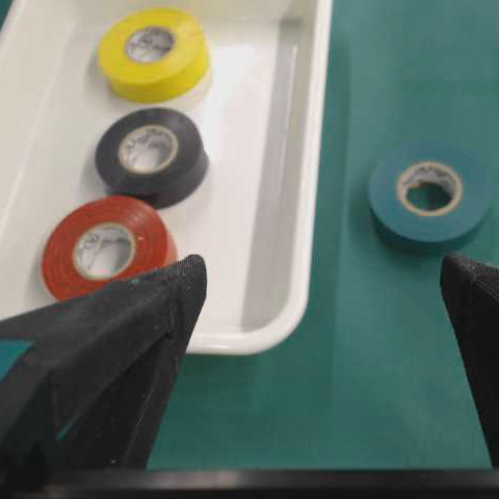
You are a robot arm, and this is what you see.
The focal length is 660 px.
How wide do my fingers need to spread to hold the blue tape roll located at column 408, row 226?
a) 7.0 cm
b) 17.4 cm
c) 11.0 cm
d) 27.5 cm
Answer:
a
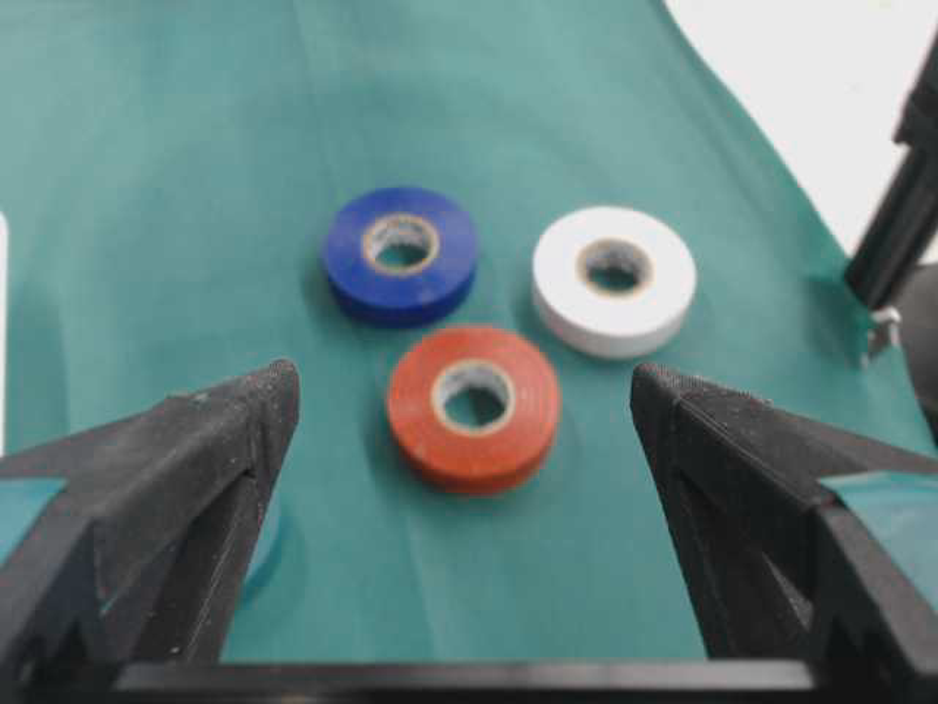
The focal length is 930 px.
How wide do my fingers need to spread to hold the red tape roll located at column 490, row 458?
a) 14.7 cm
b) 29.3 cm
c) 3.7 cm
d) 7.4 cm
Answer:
d
